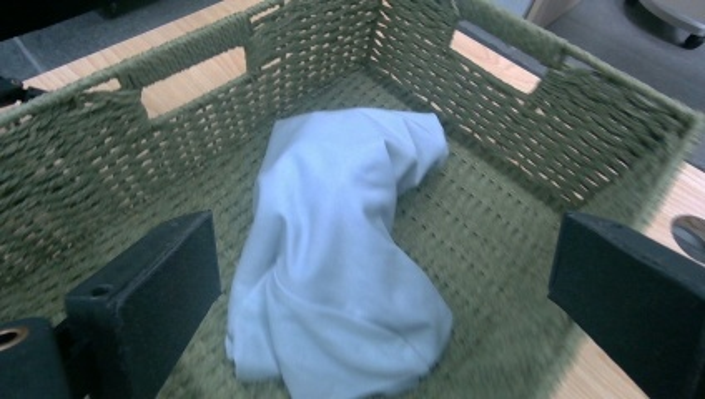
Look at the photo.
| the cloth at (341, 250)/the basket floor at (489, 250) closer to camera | the cloth |
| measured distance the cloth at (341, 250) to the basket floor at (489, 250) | 14.5 cm |
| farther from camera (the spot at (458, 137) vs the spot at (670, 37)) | the spot at (670, 37) |
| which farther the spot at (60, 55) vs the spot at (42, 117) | the spot at (60, 55) |
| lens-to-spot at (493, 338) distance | 22.2 cm |
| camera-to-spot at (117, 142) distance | 22.6 cm |
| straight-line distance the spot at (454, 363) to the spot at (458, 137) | 20.1 cm |
